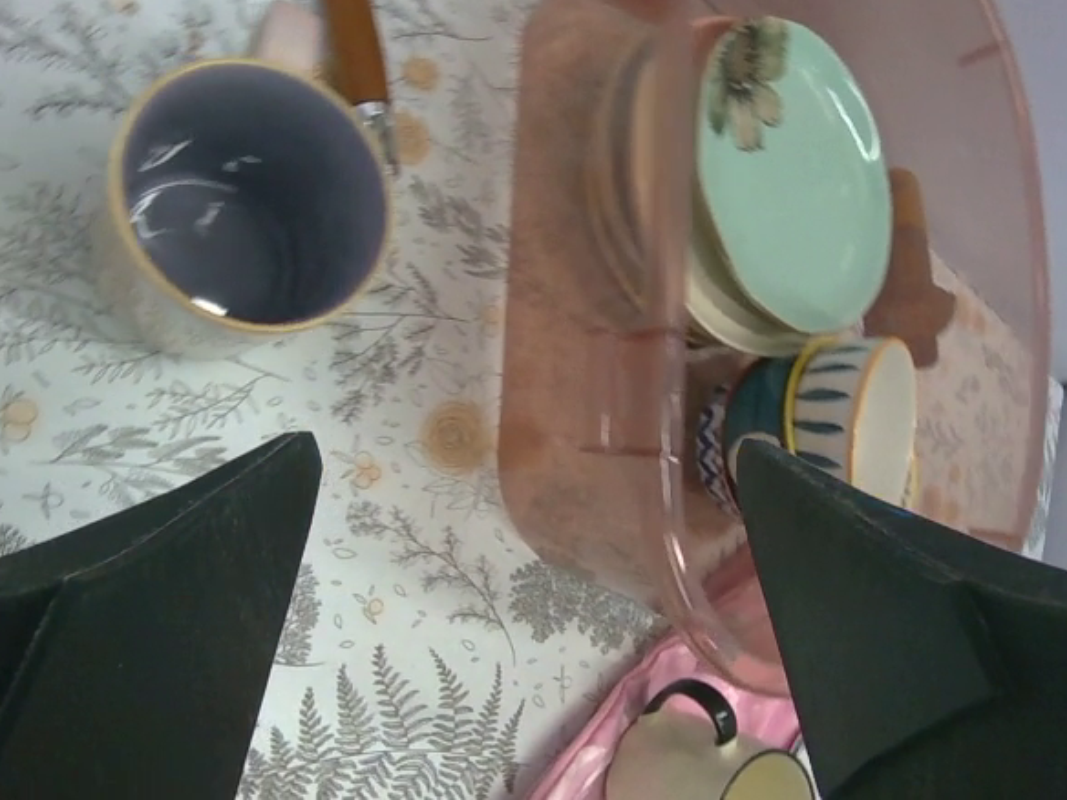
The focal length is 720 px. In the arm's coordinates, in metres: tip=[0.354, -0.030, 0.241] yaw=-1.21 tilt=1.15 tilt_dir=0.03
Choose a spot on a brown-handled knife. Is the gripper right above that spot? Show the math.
Brown-handled knife: at (349, 33)
Where the gripper would land: (248, 467)
Error right in the image ≈ 0.023 m
Error up in the image ≈ 0.206 m
Image right, in the arm's axes = (cos(yaw), sin(yaw)) = (cos(-1.21), sin(-1.21)) = (0.353, -0.936)
Image up, in the arm's axes = (-sin(yaw), cos(yaw)) = (0.936, 0.353)
Move = error right × image right + error up × image up = 0.023 × (0.353, -0.936) + 0.206 × (0.936, 0.353) = (0.201, 0.051) m
Goal = tip + move = (0.354, -0.030) + (0.201, 0.051) = (0.555, 0.021) m
Distance to move = √(0.201² + 0.051²) = 0.207 m
Lined up (within 0.02 m)? 0.207 ≥ 0.02, so no
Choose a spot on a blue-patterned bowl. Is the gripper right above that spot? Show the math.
Blue-patterned bowl: at (857, 419)
Where the gripper would land: (248, 467)
Error right in the image ≈ 0.252 m
Error up in the image ≈ 0.027 m
Image right, in the arm's axes = (cos(yaw), sin(yaw)) = (cos(-1.21), sin(-1.21)) = (0.353, -0.936)
Image up, in the arm's axes = (-sin(yaw), cos(yaw)) = (0.936, 0.353)
Move = error right × image right + error up × image up = 0.252 × (0.353, -0.936) + 0.027 × (0.936, 0.353) = (0.114, -0.226) m
Goal = tip + move = (0.354, -0.030) + (0.114, -0.226) = (0.468, -0.256) m
Distance to move = √(0.114² + (-0.226)²) = 0.253 m
Lined up (within 0.02 m)? 0.253 ≥ 0.02, so no
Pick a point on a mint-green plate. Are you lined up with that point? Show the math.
Mint-green plate: at (793, 170)
Where the gripper would land: (248, 467)
Error right in the image ≈ 0.295 m
Error up in the image ≈ 0.190 m
Image right, in the arm's axes = (cos(yaw), sin(yaw)) = (cos(-1.21), sin(-1.21)) = (0.353, -0.936)
Image up, in the arm's axes = (-sin(yaw), cos(yaw)) = (0.936, 0.353)
Move = error right × image right + error up × image up = 0.295 × (0.353, -0.936) + 0.190 × (0.936, 0.353) = (0.282, -0.209) m
Goal = tip + move = (0.354, -0.030) + (0.282, -0.209) = (0.636, -0.239) m
Distance to move = √(0.282² + (-0.209)²) = 0.351 m
Lined up (within 0.02 m)? 0.351 ≥ 0.02, so no
